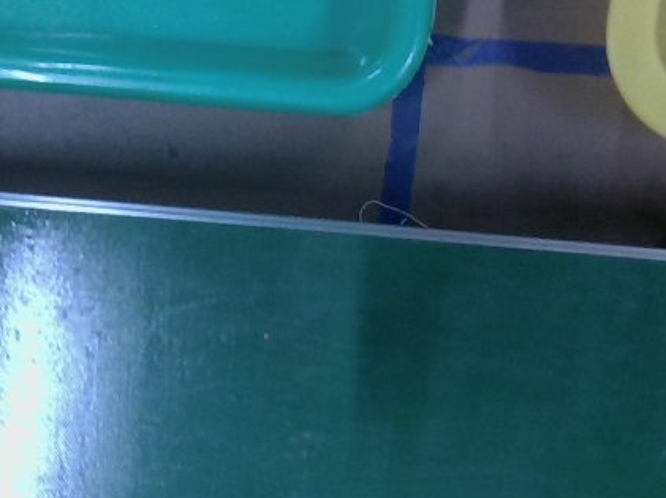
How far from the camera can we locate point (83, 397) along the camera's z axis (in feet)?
0.672

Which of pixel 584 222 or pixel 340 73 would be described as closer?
pixel 340 73

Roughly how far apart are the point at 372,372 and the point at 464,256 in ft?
0.131

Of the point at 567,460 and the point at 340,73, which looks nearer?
the point at 567,460

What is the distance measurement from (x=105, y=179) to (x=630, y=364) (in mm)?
184

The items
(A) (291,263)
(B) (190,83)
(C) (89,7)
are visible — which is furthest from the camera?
(C) (89,7)

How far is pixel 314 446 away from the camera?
0.204 meters

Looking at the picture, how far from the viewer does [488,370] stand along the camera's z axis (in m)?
0.198

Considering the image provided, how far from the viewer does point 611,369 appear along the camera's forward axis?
196 millimetres

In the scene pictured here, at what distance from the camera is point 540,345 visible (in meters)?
0.196

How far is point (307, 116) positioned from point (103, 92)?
6.8 cm

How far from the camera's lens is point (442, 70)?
0.832ft

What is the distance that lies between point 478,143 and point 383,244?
0.268ft

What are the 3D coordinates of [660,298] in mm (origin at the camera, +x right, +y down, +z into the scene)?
(86, 13, 193)

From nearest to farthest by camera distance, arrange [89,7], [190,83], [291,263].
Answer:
[291,263]
[190,83]
[89,7]

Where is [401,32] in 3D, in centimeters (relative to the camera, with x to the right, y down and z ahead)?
(2.1, -6.6, 22.9)

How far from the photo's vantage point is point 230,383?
0.202 metres

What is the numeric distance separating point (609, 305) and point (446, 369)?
0.046 m

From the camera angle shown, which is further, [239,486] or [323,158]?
[323,158]

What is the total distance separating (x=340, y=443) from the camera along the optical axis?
203mm

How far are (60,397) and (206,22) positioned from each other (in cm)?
13.2

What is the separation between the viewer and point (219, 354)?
20.1 cm

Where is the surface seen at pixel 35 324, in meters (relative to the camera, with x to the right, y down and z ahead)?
(-0.082, 0.021, 0.202)
